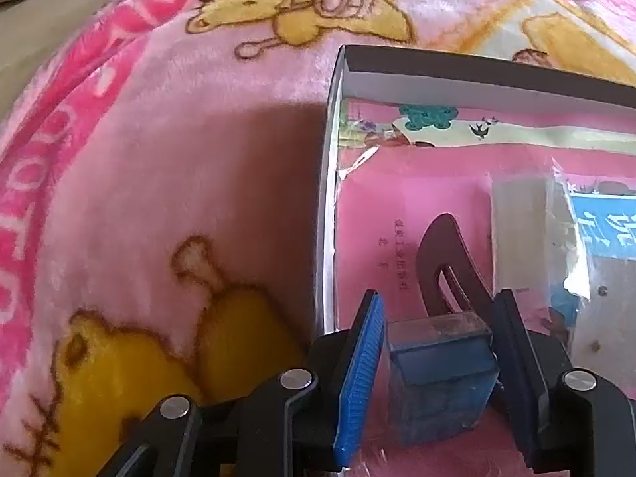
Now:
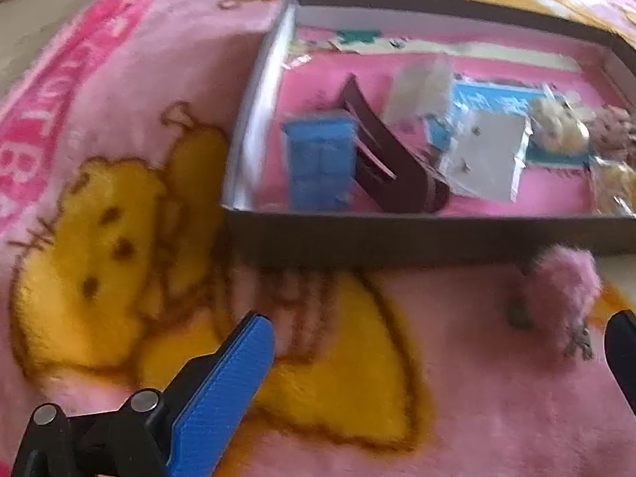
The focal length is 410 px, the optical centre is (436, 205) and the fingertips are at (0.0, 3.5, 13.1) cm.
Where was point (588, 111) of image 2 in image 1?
out of view
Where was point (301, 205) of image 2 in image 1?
[411, 437]
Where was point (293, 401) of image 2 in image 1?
out of view
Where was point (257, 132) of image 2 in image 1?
[327, 312]
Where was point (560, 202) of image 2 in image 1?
out of view
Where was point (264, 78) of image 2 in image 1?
[325, 216]
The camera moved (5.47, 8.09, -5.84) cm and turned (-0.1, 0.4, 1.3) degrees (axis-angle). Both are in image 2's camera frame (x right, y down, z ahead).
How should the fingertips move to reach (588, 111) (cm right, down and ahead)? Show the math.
Same point in image 1: out of view, so can't triangulate
Depth ≈ 26.5 cm
Right of the camera ≈ 10.5 cm
Down from the camera ≈ -6.5 cm
Offset = (right, down, depth) - fingertips = (10.5, -6.5, 26.5) - (0.0, 3.5, 13.1) = (10.5, -10.0, 13.4) cm
Would the fingertips close on that exact spot? no
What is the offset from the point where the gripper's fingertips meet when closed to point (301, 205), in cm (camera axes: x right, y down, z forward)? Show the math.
Same point in image 1: (411, 437)
Lens distortion: too large to triangulate
Depth ≈ 18.2 cm
Right of the camera ≈ -6.2 cm
Down from the camera ≈ 0.0 cm
Offset = (right, down, depth) - fingertips = (-6.2, 0.0, 18.2) - (0.0, 3.5, 13.1) = (-6.2, -3.5, 5.1) cm
Would the fingertips close on that exact spot? no
